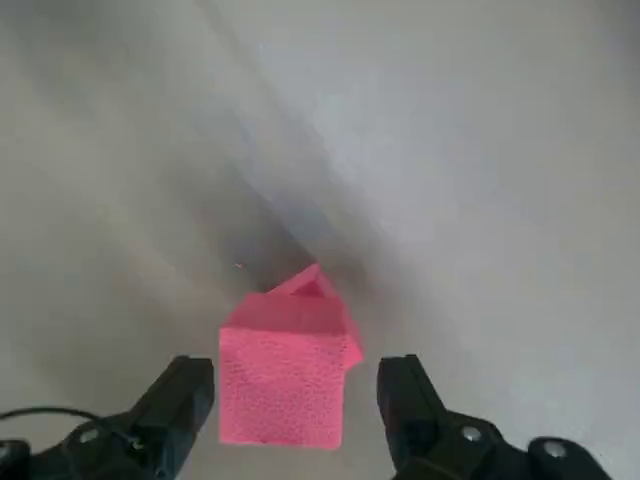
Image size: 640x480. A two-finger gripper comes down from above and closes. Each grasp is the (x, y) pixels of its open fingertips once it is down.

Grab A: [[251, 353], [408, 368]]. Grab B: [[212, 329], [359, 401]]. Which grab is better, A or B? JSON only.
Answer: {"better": "B", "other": "finger_hits_object"}

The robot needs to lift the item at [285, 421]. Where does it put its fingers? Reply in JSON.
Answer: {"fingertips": [[213, 357], [361, 364]]}

